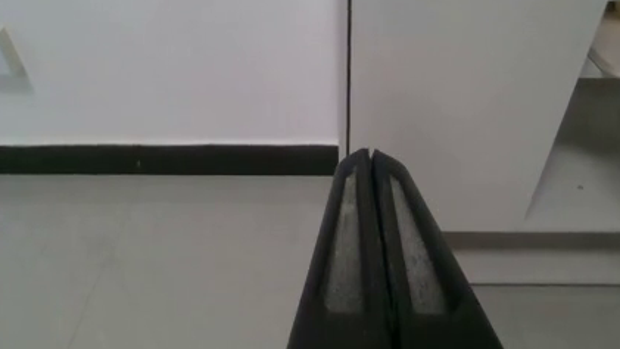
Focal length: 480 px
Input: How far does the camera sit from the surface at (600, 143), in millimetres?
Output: around 755 mm
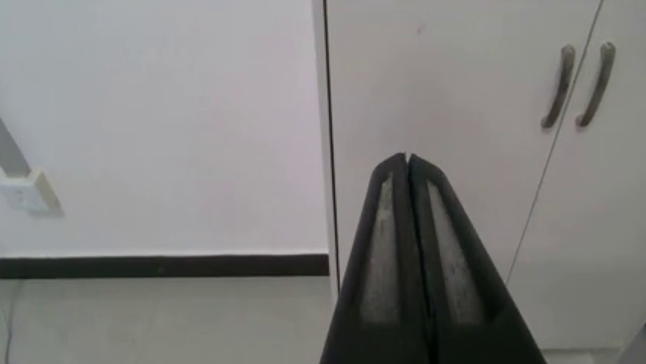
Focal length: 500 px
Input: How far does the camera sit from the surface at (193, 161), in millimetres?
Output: around 893 mm
